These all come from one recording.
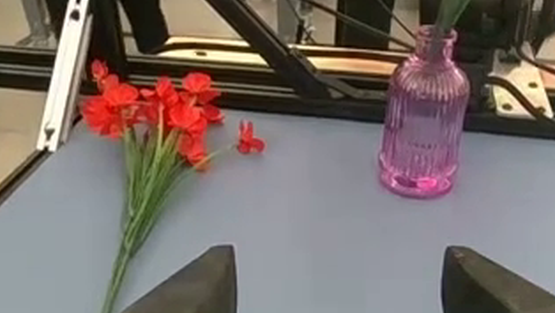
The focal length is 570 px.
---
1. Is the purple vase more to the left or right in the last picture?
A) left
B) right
B)
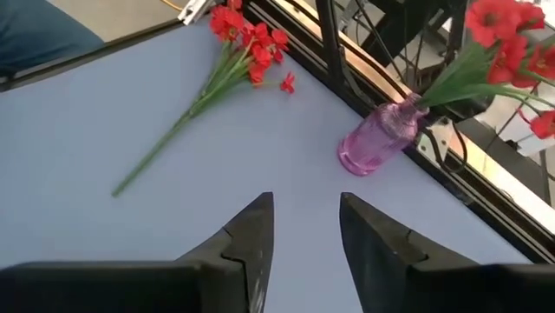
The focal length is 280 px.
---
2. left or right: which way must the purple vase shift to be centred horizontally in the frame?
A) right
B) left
B)
